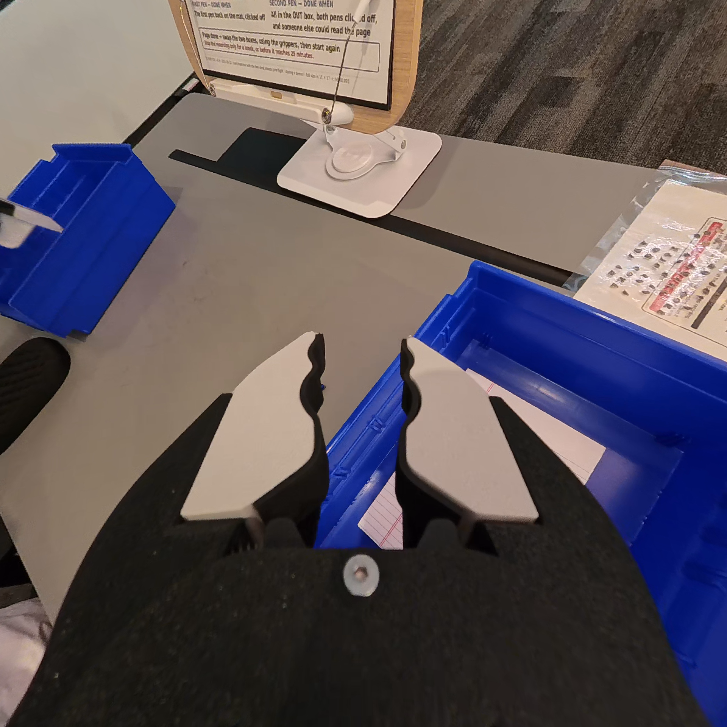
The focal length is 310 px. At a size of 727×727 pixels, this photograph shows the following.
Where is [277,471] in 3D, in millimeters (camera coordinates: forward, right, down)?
(69, -19, 24)

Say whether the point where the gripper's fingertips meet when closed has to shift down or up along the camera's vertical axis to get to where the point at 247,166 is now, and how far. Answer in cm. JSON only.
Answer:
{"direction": "up", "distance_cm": 33.7}

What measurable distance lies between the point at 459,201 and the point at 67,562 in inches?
24.64

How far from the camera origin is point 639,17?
4.720 ft

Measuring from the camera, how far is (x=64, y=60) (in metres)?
1.91

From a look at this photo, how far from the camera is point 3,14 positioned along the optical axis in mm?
1679

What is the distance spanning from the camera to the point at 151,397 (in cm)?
40.0

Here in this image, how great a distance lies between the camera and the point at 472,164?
405mm

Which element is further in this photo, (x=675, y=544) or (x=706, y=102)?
(x=706, y=102)

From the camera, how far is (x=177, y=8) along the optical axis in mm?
347

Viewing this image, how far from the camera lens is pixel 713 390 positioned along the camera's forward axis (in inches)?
7.08

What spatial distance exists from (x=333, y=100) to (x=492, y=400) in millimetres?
333

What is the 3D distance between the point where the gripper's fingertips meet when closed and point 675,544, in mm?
239

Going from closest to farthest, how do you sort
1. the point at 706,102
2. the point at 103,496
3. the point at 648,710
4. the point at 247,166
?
the point at 648,710
the point at 103,496
the point at 247,166
the point at 706,102

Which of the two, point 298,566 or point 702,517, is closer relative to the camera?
point 298,566

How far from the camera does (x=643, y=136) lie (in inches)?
46.92

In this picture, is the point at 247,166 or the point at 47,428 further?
the point at 247,166

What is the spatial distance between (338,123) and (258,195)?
258 mm

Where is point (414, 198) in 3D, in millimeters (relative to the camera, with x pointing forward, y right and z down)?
(410, 68, -222)

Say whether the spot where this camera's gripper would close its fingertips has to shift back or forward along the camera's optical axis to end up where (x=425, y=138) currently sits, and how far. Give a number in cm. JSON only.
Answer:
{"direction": "forward", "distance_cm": 29.9}

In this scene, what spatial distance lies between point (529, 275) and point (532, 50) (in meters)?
2.05

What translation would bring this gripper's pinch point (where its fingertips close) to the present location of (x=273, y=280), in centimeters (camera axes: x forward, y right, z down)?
(27.8, -12.4, -10.4)

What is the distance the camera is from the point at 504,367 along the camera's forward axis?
0.29m

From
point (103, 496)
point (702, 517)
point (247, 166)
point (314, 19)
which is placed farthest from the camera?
point (247, 166)

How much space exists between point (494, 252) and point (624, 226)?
0.13 metres

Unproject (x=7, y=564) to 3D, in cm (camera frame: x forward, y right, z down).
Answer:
(50.3, -58.7, 33.1)

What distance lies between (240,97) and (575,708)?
48.4cm
